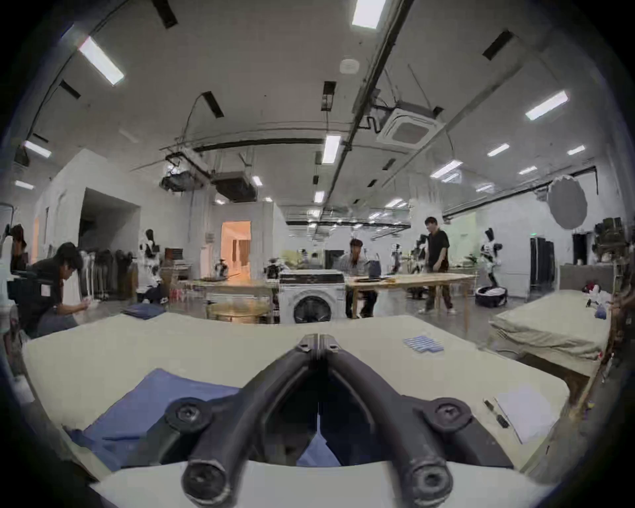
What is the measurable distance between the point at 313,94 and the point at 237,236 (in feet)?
17.435

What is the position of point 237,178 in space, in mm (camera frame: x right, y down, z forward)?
(-2342, -2244, 4937)

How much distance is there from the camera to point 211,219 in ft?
19.930

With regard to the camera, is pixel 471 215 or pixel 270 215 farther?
pixel 270 215

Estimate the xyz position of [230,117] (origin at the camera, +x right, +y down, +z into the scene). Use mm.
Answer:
(-2693, -4199, 4385)

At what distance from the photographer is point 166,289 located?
3057 mm

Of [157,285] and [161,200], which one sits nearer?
[157,285]

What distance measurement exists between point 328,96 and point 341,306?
5.234 meters

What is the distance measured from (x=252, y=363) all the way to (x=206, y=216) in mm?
6516

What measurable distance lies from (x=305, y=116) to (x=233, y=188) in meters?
3.156

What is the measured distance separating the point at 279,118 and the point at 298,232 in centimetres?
503.8

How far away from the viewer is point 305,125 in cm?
514.9

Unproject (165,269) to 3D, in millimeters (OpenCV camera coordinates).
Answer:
(-3810, 385, 3707)

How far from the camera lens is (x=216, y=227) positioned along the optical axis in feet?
20.315

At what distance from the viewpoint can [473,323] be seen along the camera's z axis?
2.081m

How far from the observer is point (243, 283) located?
168.5 centimetres

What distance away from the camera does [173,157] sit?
3.524 m

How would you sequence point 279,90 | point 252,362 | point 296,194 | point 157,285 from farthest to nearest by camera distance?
point 296,194 → point 279,90 → point 157,285 → point 252,362

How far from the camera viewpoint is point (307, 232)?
28.496 ft

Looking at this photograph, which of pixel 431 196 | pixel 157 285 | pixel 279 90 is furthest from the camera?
pixel 431 196

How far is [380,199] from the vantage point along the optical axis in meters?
8.925

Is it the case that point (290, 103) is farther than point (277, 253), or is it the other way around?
point (277, 253)

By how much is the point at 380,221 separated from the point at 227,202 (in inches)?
276.45
